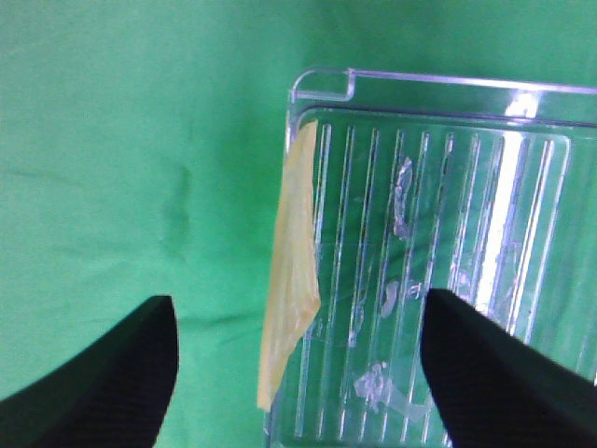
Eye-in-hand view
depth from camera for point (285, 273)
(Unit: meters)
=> 0.160
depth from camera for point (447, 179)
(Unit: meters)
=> 0.210
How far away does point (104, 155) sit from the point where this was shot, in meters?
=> 0.205
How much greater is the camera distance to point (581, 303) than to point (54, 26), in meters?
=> 0.033
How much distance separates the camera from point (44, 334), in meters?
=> 0.226
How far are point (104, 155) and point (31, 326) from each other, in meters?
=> 0.094
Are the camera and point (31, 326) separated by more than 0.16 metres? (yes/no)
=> yes
